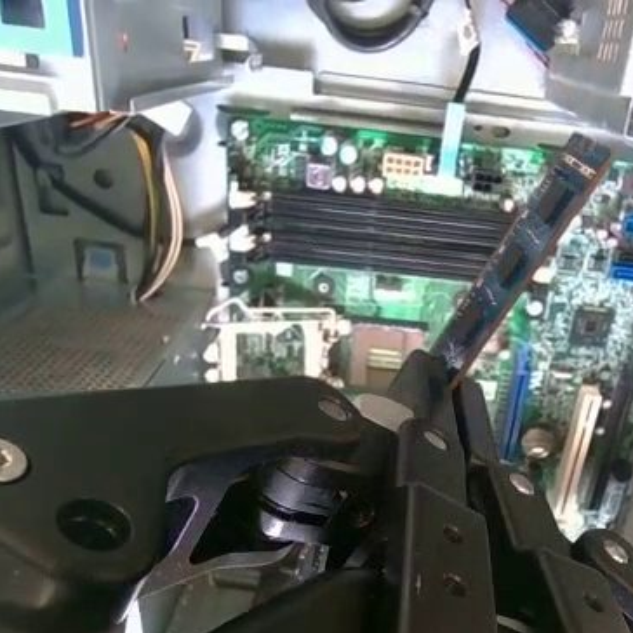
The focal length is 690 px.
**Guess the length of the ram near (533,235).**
5.6 cm

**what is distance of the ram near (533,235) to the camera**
14.5 cm

